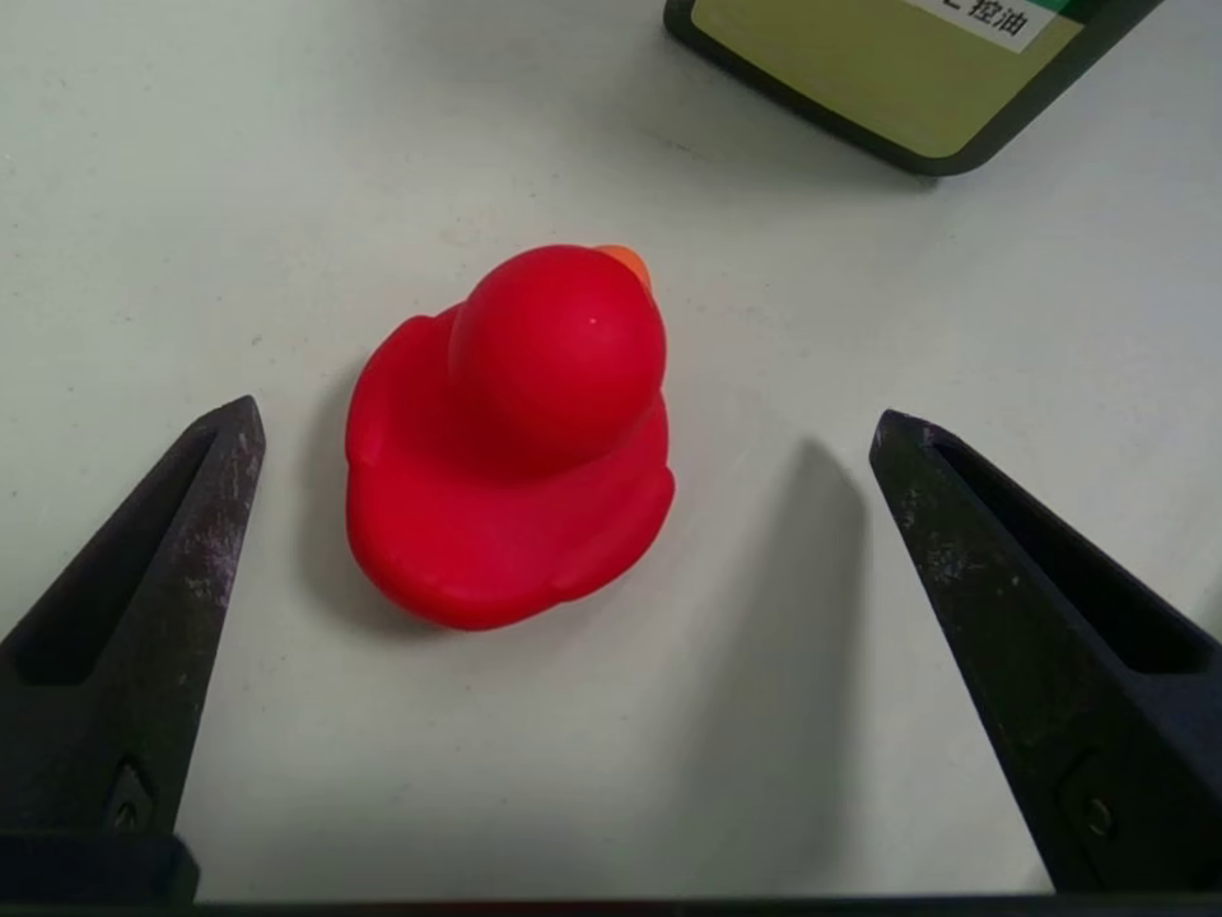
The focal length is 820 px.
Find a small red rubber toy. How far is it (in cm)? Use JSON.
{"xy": [509, 475], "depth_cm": 10.4}
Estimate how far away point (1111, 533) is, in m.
0.132
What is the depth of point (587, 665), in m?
0.121
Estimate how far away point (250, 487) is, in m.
0.115
